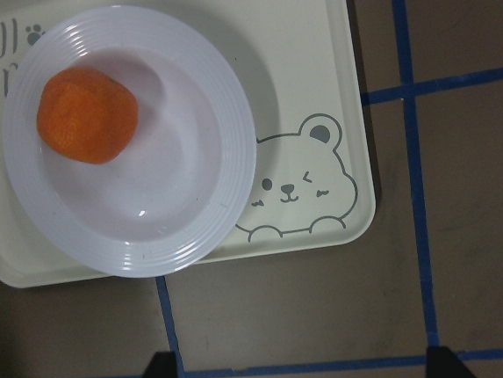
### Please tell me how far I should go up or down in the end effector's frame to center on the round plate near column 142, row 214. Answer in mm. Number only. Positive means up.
29

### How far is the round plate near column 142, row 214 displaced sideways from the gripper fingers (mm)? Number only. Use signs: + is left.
130

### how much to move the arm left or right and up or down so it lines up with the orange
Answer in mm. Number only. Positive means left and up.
[148, 114]

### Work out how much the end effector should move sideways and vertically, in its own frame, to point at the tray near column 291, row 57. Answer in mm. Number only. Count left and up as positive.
[-6, 163]

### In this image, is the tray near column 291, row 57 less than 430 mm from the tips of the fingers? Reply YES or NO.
YES

